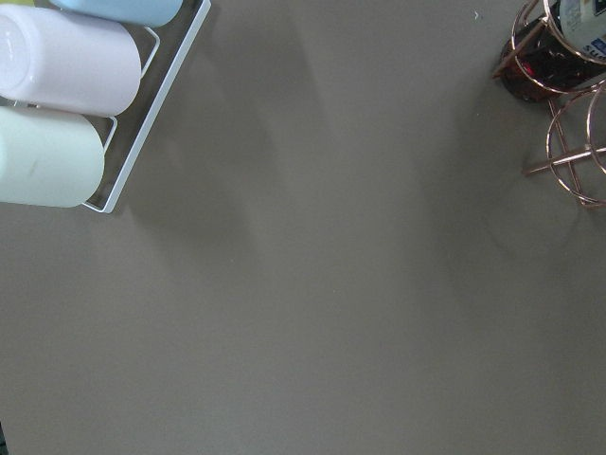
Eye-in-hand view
Prompt: how far the cup rack @ (144,123) from the spot at (416,429)
Report lengths in cm. Tell me briefly.
Response: About 37.7 cm, straight-line.

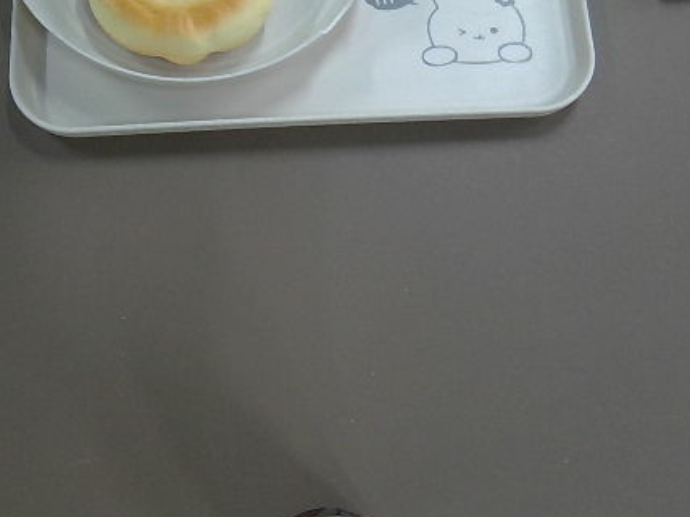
Prompt: how far the spot at (419,506) from the cream tray @ (503,90)
Report lengths in cm. Tell me briefly.
Response: About 22.0 cm, straight-line.

